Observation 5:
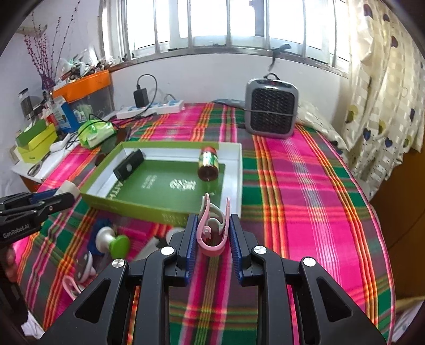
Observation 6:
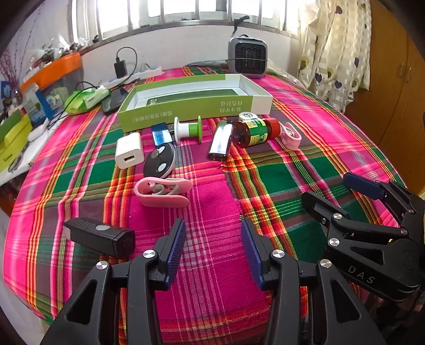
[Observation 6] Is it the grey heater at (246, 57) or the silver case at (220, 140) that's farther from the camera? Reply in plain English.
Of the grey heater at (246, 57) and the silver case at (220, 140), the more remote from the camera is the grey heater.
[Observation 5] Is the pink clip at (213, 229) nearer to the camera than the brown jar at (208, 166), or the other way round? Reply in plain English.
Looking at the brown jar at (208, 166) and the pink clip at (213, 229), the camera sits closer to the pink clip.
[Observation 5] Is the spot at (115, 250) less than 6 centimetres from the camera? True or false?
false
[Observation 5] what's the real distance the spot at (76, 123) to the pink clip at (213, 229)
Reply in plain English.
The real-world distance between the spot at (76, 123) and the pink clip at (213, 229) is approximately 74.4 centimetres.
